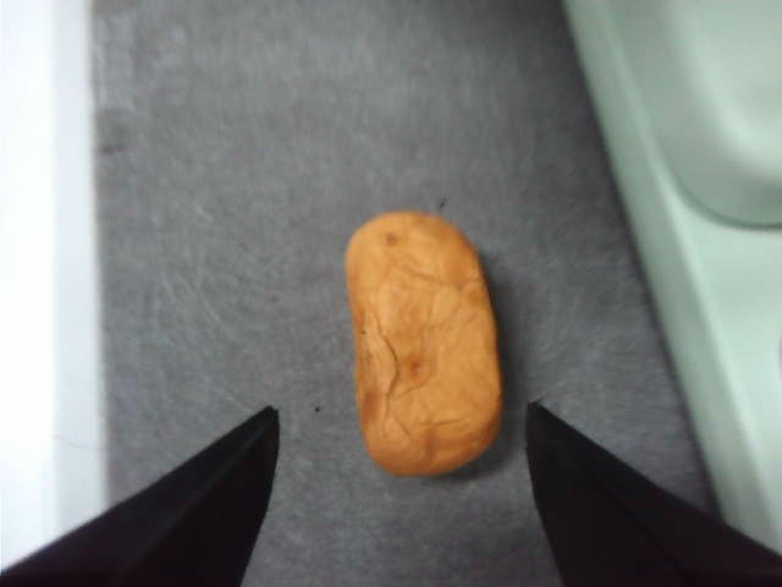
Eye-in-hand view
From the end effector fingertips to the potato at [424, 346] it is 2.1 in.
